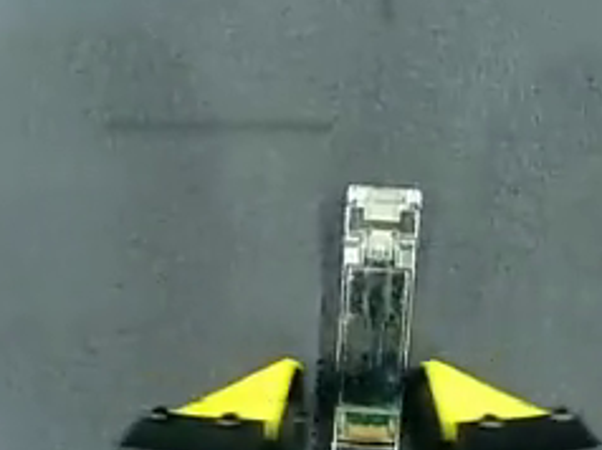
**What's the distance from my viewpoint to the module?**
Looks like 10.7cm.

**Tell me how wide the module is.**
Around 1.6cm, I'd say.

